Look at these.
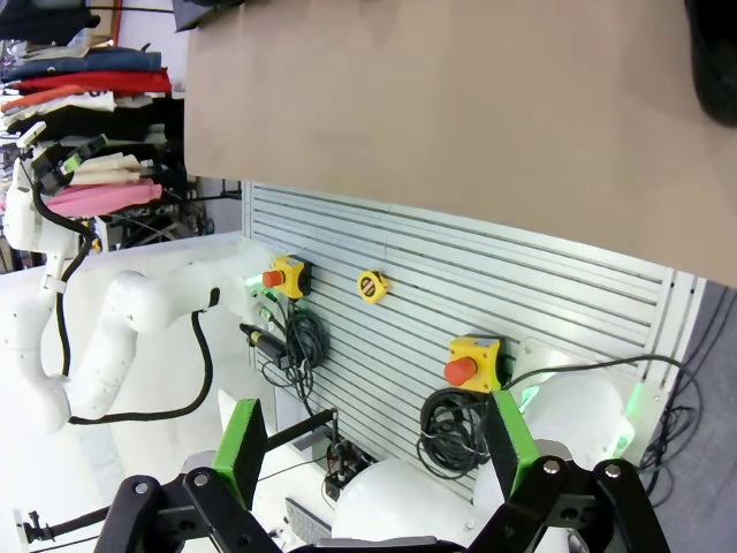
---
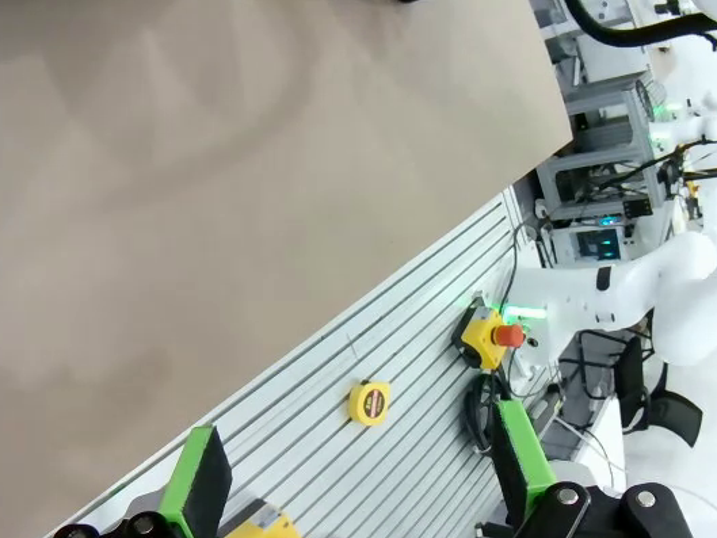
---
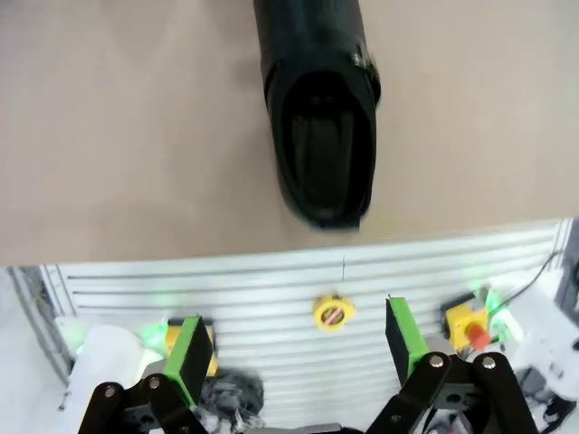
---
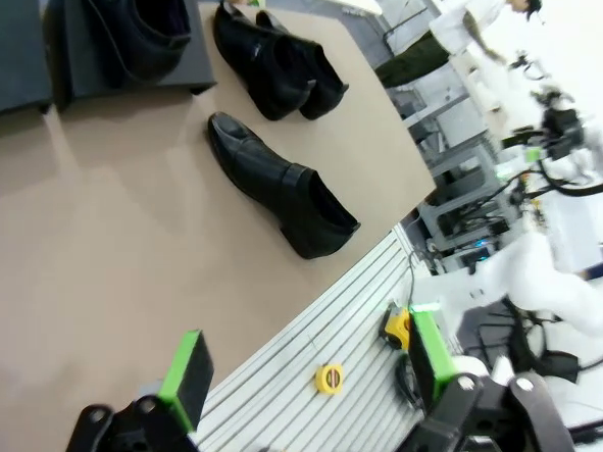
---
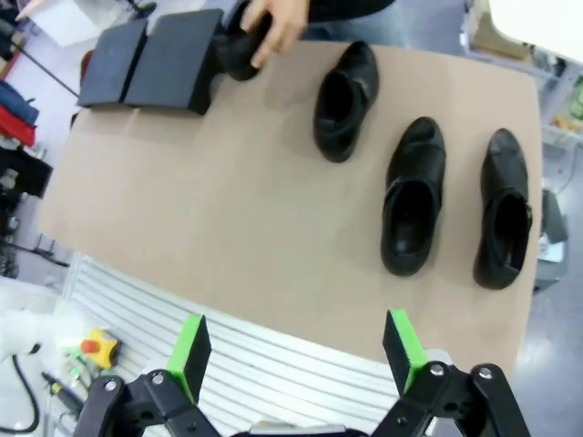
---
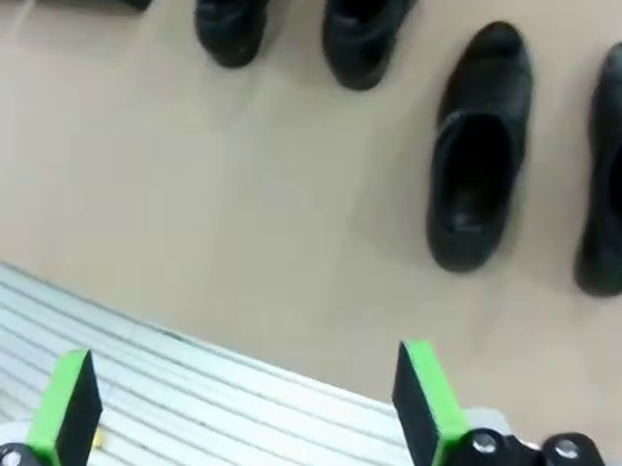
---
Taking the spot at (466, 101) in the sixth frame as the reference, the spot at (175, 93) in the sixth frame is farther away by fifteen centimetres.
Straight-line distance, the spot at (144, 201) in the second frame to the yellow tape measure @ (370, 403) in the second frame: forty-two centimetres.
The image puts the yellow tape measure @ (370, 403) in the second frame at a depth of sixty-four centimetres.
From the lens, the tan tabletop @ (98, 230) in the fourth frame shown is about thirty-eight centimetres away.
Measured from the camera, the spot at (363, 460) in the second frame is sixty-six centimetres away.
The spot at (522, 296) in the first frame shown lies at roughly sixty centimetres from the camera.
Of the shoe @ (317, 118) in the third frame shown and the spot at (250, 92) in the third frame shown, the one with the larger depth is the spot at (250, 92) in the third frame shown.
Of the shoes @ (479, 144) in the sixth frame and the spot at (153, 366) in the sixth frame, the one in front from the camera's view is the shoes @ (479, 144) in the sixth frame.
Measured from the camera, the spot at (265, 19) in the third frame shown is twenty centimetres away.
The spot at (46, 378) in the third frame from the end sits twenty-nine centimetres from the camera.
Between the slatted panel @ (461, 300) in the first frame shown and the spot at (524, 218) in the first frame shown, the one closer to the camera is the spot at (524, 218) in the first frame shown.
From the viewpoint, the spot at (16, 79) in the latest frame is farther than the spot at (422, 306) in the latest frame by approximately eighteen centimetres.
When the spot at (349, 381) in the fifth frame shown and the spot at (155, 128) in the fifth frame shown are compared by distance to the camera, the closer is the spot at (349, 381) in the fifth frame shown.
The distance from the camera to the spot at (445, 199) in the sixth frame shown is forty-nine centimetres.
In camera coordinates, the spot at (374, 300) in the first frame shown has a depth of seventy-nine centimetres.
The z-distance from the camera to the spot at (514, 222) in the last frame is fifty-three centimetres.
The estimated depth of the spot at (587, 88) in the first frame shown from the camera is thirty-five centimetres.
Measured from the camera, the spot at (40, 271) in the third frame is forty-six centimetres away.
